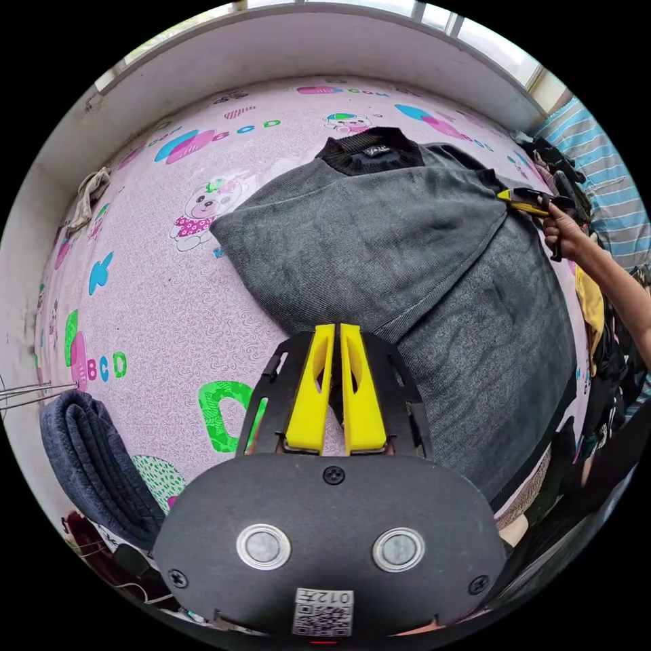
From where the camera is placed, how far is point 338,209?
0.774ft

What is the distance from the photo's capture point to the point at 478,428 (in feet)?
0.728

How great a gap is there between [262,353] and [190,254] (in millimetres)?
199

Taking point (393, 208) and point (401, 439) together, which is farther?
point (393, 208)

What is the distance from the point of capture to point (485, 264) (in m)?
0.248

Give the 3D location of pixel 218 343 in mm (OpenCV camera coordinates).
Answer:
(-144, 17, 224)

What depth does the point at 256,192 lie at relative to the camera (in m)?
0.243

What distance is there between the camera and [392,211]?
0.241 m

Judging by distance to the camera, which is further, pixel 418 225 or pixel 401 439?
pixel 418 225

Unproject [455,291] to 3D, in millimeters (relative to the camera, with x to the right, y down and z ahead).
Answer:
(185, -56, 237)

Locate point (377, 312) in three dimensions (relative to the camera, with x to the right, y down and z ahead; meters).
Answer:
(0.057, -0.021, 0.213)

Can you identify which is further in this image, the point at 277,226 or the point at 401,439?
the point at 277,226

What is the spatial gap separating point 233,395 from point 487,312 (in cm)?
39.2

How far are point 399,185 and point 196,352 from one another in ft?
1.341

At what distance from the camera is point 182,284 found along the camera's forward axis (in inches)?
9.09

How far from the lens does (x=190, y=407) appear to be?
211 mm

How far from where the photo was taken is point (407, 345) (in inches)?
8.64

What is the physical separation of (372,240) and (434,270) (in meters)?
0.095

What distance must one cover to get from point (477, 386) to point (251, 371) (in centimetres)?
32.3

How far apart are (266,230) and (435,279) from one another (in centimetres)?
23.2

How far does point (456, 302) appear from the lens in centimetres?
23.5
